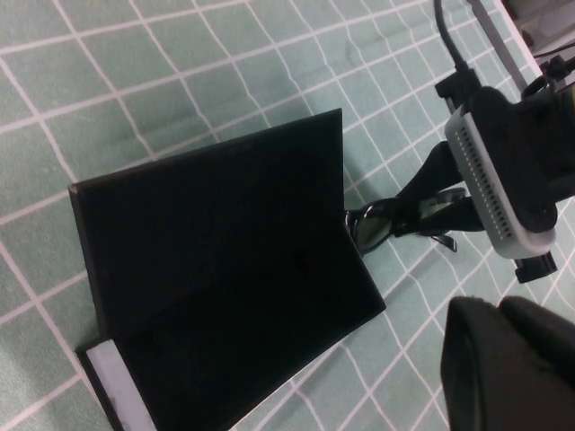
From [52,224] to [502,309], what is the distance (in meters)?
0.214

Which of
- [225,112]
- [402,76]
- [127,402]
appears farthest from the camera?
[402,76]

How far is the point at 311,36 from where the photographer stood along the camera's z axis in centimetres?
42.3

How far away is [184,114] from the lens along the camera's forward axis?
32.4 centimetres

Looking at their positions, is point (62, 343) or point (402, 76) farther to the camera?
point (402, 76)

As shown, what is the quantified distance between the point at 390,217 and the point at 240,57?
0.495ft

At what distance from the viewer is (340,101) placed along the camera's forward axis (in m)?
0.414

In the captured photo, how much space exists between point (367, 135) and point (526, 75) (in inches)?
12.08

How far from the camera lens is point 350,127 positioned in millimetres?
410

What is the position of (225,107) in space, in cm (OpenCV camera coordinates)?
(-3.7, -7.4, 34.5)

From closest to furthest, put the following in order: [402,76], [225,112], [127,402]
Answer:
1. [127,402]
2. [225,112]
3. [402,76]

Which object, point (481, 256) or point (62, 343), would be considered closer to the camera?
point (62, 343)

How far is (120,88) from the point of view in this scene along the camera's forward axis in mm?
306

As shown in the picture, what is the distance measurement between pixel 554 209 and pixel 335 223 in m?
0.115

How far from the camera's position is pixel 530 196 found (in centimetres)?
24.6

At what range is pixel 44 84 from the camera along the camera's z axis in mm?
281

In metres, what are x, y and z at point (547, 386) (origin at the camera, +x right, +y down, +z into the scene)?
(0.038, 0.023, 0.078)

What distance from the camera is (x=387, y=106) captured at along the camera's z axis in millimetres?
447

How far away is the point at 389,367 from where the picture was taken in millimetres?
342

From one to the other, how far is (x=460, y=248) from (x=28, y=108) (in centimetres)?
31.9

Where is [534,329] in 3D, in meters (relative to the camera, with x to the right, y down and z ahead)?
(0.044, 0.019, 0.095)

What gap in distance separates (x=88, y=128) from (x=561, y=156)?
23.2 centimetres

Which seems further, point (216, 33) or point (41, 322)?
point (216, 33)
